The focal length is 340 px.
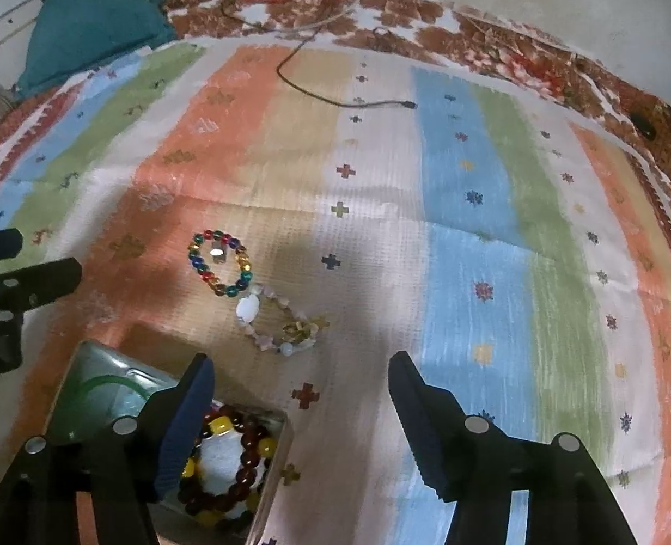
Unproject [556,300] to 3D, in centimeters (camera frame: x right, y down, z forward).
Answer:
(22.2, 2.7, 28.2)

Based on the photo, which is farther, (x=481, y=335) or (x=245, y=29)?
(x=245, y=29)

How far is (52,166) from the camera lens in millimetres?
324

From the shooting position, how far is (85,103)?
412 mm

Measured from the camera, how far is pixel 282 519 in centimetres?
17.3

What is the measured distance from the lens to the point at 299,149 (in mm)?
354

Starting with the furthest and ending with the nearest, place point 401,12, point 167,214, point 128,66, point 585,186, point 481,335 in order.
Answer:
1. point 401,12
2. point 128,66
3. point 585,186
4. point 167,214
5. point 481,335

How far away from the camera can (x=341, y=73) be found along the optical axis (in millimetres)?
462

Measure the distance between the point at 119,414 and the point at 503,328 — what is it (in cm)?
31.4

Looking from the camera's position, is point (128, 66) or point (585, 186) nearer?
point (585, 186)

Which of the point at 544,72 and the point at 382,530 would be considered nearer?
the point at 382,530

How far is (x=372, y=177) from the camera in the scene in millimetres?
337

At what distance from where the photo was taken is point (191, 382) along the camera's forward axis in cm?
9.2

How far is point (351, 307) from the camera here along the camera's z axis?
0.261 metres

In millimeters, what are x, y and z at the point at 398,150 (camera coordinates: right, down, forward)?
(75, -141, 367)

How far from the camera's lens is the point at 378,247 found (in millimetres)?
290

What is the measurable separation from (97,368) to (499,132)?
1.801ft

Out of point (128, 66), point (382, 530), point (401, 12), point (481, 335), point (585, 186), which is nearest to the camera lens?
point (382, 530)

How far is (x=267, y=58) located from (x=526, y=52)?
615mm

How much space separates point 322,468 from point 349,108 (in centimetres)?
40.9

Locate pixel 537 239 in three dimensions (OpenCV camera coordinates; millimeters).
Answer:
(221, -37, 318)

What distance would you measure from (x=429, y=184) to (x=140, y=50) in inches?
25.25

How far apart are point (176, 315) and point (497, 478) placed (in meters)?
0.247
